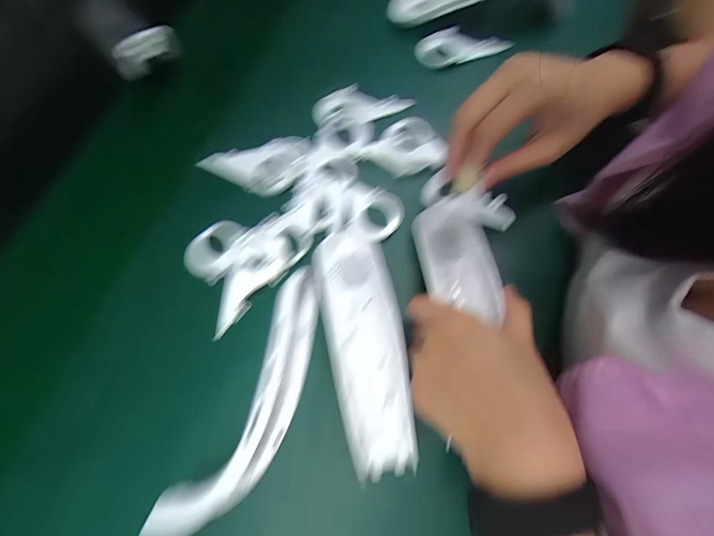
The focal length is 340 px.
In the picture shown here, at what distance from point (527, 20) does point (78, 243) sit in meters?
0.749

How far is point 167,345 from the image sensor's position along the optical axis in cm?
67.6

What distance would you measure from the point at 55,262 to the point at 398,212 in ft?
2.058

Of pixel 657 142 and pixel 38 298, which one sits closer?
pixel 657 142

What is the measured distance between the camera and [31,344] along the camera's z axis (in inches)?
23.60

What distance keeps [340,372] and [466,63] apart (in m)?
0.366

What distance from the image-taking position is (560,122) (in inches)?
9.42

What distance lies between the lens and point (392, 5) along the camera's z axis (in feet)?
1.210

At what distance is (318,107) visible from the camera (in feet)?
1.179

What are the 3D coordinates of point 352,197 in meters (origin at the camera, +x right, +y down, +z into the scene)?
(-0.005, -0.070, 0.331)

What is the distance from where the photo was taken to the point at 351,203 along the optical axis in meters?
0.329

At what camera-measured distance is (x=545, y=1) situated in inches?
14.93

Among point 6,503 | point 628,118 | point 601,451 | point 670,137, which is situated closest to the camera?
point 601,451

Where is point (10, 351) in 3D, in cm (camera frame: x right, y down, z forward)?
(-60.4, 14.6, 58.7)

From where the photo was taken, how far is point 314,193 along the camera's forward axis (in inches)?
12.67

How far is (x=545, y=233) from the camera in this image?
0.336 m

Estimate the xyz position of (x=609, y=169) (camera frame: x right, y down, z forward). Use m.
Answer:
(0.191, -0.075, 0.255)

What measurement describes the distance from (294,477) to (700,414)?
2.286ft

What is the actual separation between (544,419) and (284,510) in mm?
656

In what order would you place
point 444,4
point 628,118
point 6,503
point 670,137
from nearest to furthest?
point 670,137, point 628,118, point 444,4, point 6,503

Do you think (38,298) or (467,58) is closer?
(467,58)

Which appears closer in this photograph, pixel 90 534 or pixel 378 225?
pixel 378 225

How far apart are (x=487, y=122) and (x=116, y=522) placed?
32.62 inches
